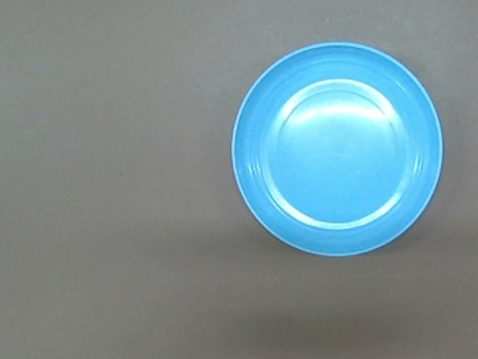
Prompt: The blue plate @ (337, 136): how wide?
Response: In reality, the blue plate @ (337, 136) is 7.7 inches wide.

Prompt: How far back from the lens is the blue plate @ (337, 136)?
Response: The estimated depth of the blue plate @ (337, 136) from the camera is 20.2 inches.

